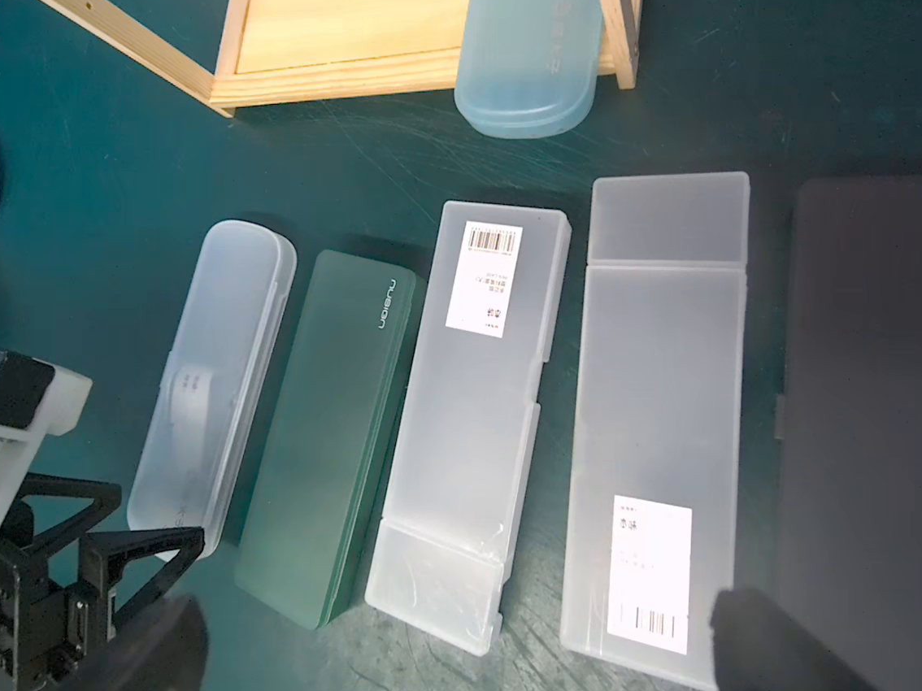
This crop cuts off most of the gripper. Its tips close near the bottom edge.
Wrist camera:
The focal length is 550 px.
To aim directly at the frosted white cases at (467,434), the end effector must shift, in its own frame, down.
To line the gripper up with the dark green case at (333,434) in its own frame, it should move 67 millimetres to the left and 107 millimetres down.
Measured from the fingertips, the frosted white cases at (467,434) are 195 millimetres away.
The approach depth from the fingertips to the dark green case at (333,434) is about 199 millimetres.
